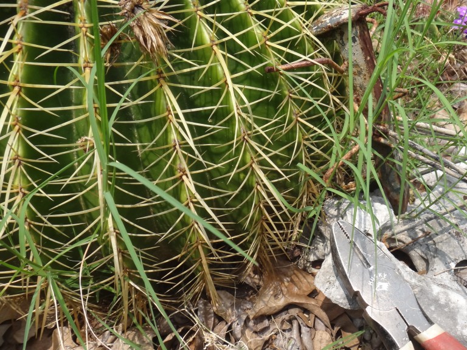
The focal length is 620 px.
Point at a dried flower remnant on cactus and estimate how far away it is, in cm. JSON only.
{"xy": [113, 46], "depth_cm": 41.5}
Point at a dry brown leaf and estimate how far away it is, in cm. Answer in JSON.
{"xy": [287, 293], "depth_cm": 52.9}
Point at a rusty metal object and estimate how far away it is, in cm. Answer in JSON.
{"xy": [362, 82], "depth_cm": 49.6}
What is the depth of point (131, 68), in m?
0.416
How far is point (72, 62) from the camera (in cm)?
42.2
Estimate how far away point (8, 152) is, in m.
0.415
